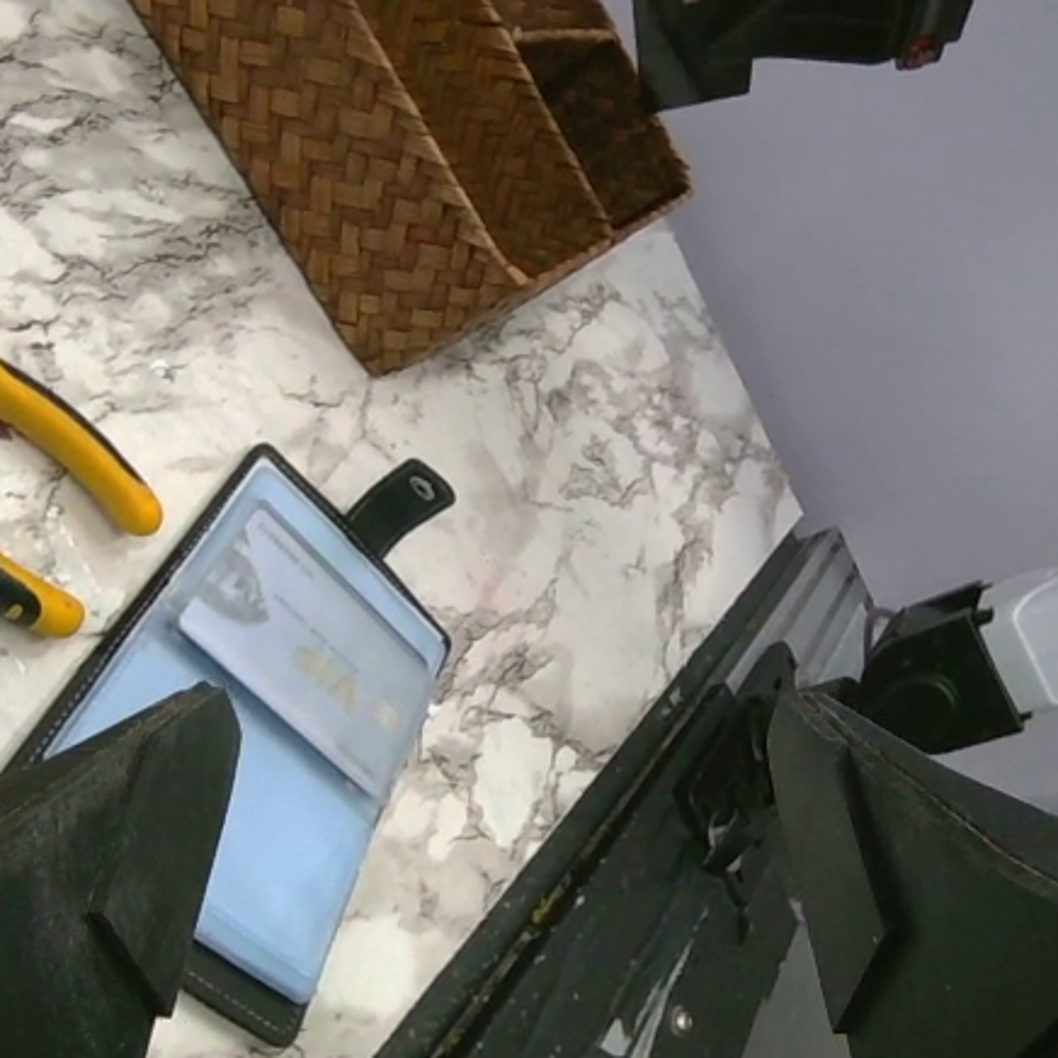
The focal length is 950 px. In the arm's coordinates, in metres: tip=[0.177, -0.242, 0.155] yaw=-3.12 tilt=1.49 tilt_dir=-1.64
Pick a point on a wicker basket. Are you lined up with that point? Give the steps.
Wicker basket: at (377, 122)
Where the gripper would land if lowered vertically: (57, 882)
Gap right in the image ≈ 0.005 m
Gap up in the image ≈ 0.248 m
Image right, in the arm's axes = (cos(yaw), sin(yaw)) = (cos(-3.12), sin(-3.12)) = (-1.000, -0.022)
Image up, in the arm's axes = (-sin(yaw), cos(yaw)) = (0.022, -1.000)
Move = gap right · image right + gap up · image up = 0.005 · (-1.000, -0.022) + 0.248 · (0.022, -1.000) = (0.000, -0.248) m
Goal = tip + move = (0.177, -0.242) + (0.000, -0.248) = (0.177, -0.490) m
Distance to move = √(0.000² + (-0.248)²) = 0.248 m
Lined up (within 0.02 m)? 0.248 ≥ 0.02, so no
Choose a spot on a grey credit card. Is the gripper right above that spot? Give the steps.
Grey credit card: at (280, 619)
Where the gripper would land if lowered vertically: (57, 882)
Gap right in the image ≈ 0.041 m
Gap up in the image ≈ 0.088 m
Image right, in the arm's axes = (cos(yaw), sin(yaw)) = (cos(-3.12), sin(-3.12)) = (-1.000, -0.022)
Image up, in the arm's axes = (-sin(yaw), cos(yaw)) = (0.022, -1.000)
Move = gap right · image right + gap up · image up = 0.041 · (-1.000, -0.022) + 0.088 · (0.022, -1.000) = (-0.039, -0.089) m
Goal = tip + move = (0.177, -0.242) + (-0.039, -0.089) = (0.138, -0.331) m
Distance to move = √((-0.039)² + (-0.089)²) = 0.097 m
Lined up (within 0.02 m)? 0.097 ≥ 0.02, so no
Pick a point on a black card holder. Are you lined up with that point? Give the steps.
Black card holder: at (408, 496)
Where the gripper would land if lowered vertically: (57, 882)
Gap right in the image ≈ 0.070 m
Gap up in the image ≈ 0.145 m
Image right, in the arm's axes = (cos(yaw), sin(yaw)) = (cos(-3.12), sin(-3.12)) = (-1.000, -0.022)
Image up, in the arm's axes = (-sin(yaw), cos(yaw)) = (0.022, -1.000)
Move = gap right · image right + gap up · image up = 0.070 · (-1.000, -0.022) + 0.145 · (0.022, -1.000) = (-0.067, -0.147) m
Goal = tip + move = (0.177, -0.242) + (-0.067, -0.147) = (0.110, -0.389) m
Distance to move = √((-0.067)² + (-0.147)²) = 0.162 m
Lined up (within 0.02 m)? 0.162 ≥ 0.02, so no
